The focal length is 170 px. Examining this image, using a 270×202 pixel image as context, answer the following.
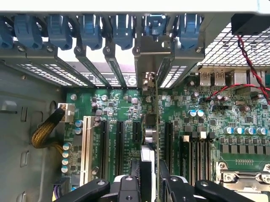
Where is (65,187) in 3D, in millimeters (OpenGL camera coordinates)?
(-84, -103, -199)

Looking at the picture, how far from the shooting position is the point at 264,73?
7.94 inches

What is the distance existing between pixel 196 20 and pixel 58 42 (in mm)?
86

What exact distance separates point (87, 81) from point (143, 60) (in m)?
0.094

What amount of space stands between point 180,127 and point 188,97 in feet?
0.134

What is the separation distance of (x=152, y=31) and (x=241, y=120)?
0.177m

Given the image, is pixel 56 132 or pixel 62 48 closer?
pixel 62 48

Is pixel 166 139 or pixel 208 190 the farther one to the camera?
pixel 166 139

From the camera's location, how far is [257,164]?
204 millimetres

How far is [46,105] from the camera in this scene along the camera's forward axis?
19.1 centimetres

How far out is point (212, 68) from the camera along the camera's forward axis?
0.190m

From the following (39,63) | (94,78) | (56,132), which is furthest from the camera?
(56,132)

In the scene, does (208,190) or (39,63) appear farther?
(39,63)

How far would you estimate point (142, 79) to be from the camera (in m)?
0.174

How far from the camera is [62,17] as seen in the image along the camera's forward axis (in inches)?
3.93

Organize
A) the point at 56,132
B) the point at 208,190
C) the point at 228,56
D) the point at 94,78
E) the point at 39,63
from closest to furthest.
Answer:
the point at 208,190
the point at 39,63
the point at 228,56
the point at 94,78
the point at 56,132

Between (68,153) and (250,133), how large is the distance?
229mm

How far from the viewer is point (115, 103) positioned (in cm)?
22.0

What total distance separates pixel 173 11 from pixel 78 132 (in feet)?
0.597

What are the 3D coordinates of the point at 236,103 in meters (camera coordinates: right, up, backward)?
(0.132, 0.000, -0.213)

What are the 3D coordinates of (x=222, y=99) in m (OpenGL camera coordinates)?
(0.109, 0.005, -0.206)

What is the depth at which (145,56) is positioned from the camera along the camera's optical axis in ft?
0.372

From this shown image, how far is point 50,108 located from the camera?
7.84 inches
